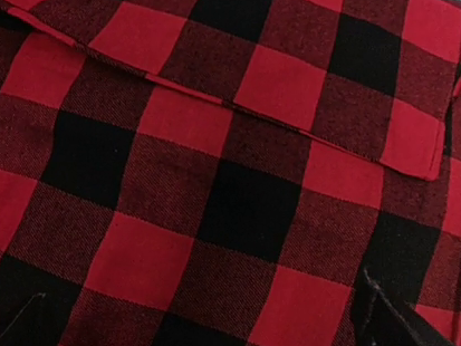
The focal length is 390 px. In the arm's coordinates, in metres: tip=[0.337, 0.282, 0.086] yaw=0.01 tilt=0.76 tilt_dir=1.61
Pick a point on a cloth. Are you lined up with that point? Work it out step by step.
Cloth: pixel (159, 123)
Spot straight below the gripper: (200, 286)
Offset right in the image ≈ -0.018 m
Offset up in the image ≈ 0.075 m
Image right, in the arm's axes = (cos(yaw), sin(yaw)) = (cos(0.01), sin(0.01)) = (1.000, 0.010)
Image up, in the arm's axes = (-sin(yaw), cos(yaw)) = (-0.010, 1.000)
Move = offset right × image right + offset up × image up = -0.018 × (1.000, 0.010) + 0.075 × (-0.010, 1.000) = (-0.019, 0.075) m
Goal = tip + move = (0.337, 0.282) + (-0.019, 0.075) = (0.318, 0.357) m
Length of the move = √((-0.019)² + 0.075²) = 0.077 m
Lined up (within 0.02 m)? 0.077 ≥ 0.02, so no
